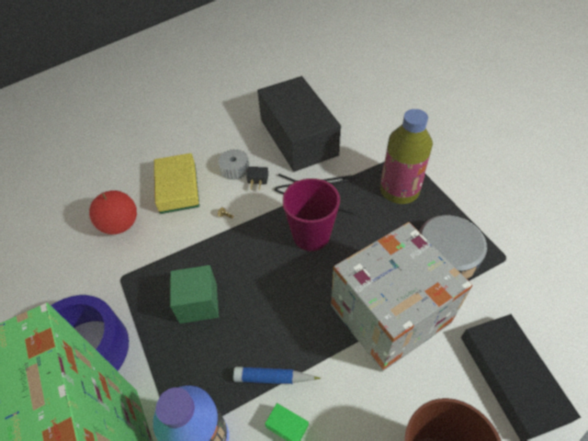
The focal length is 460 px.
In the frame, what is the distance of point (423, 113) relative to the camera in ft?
1.89

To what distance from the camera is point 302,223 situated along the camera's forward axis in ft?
1.82

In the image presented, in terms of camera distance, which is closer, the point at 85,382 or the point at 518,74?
the point at 85,382

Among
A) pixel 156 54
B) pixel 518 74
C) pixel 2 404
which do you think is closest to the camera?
pixel 2 404

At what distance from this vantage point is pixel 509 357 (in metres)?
0.50

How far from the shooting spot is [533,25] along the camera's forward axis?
3.053 feet

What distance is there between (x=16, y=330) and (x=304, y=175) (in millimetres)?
457

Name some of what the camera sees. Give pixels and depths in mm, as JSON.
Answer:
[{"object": "box", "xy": [299, 123], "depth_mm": 680}, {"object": "block", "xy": [194, 294], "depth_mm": 534}, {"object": "bottle", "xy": [188, 416], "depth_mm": 383}]

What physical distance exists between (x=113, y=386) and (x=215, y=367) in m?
0.13

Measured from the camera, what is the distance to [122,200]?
62.0cm

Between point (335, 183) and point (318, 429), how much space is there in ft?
1.14

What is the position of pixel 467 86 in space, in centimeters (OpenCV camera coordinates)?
(31.1, -24.0, 82.0)

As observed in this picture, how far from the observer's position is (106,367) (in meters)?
0.43

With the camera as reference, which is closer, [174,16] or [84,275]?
[84,275]

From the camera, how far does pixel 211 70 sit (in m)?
0.88

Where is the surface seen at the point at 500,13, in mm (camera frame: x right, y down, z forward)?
(434, -436, 962)

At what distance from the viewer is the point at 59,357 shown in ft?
1.04

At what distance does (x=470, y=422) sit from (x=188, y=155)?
0.52 metres
